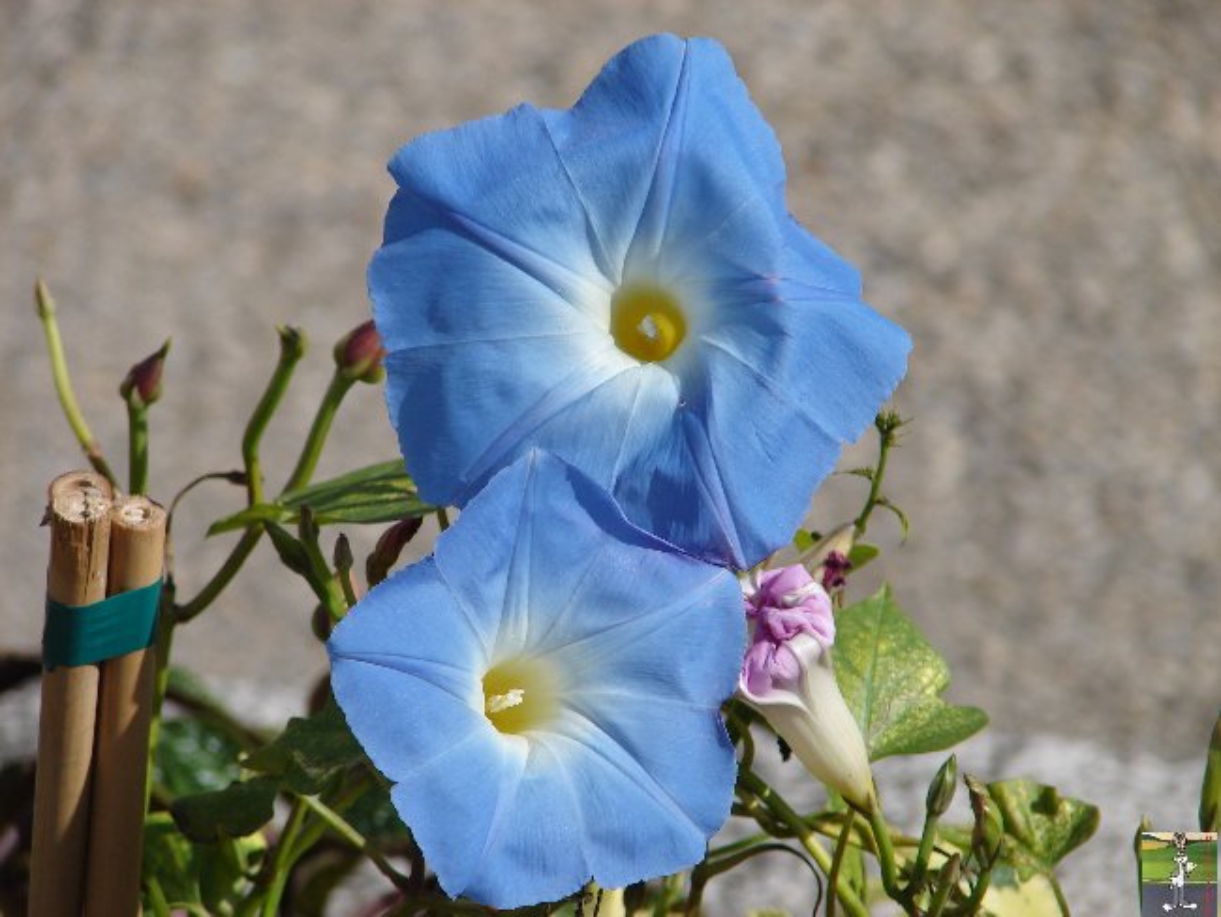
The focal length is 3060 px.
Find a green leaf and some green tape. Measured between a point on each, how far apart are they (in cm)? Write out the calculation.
Green leaf: pixel (340, 500), depth: about 51.7 cm
Green tape: pixel (100, 628), depth: about 48.8 cm
Gap across the image: about 4.1 cm
Depth gap = 51.7 - 48.8 = 2.9 cm
Distance = sqrt(gap across the image^2 + depth gap^2) = sqrt(4.1^2 + 2.9^2) = 5.0 cm
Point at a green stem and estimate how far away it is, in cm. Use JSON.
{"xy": [254, 470], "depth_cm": 53.5}
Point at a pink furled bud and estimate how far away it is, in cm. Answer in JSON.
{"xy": [803, 681], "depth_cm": 47.1}
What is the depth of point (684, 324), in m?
0.479
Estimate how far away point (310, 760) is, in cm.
48.2
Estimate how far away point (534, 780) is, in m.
0.452
